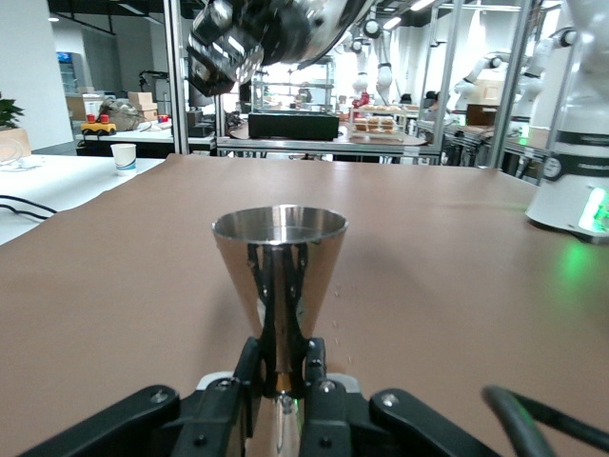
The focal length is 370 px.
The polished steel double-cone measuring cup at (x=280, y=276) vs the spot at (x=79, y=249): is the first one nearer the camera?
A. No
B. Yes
B
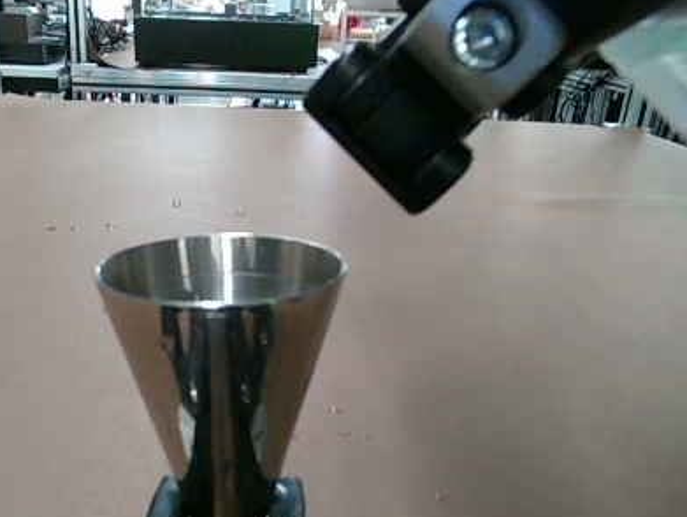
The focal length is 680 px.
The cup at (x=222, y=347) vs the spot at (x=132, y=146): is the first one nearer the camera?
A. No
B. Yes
B
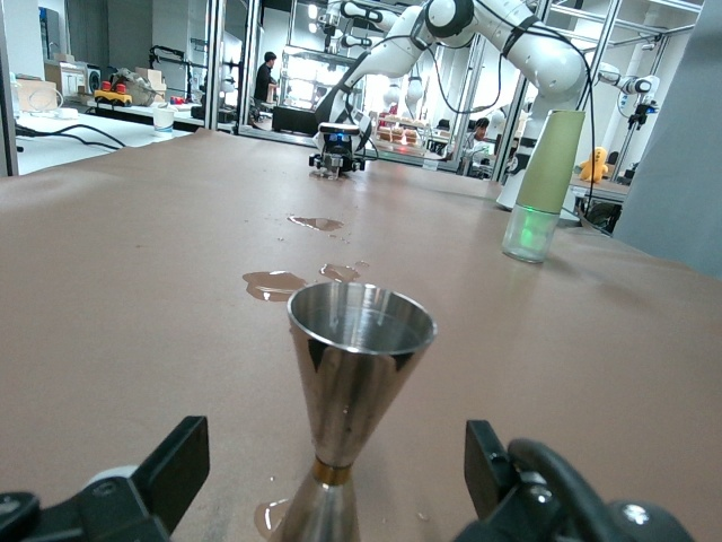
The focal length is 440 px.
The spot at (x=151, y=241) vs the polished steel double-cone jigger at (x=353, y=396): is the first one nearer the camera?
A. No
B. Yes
A
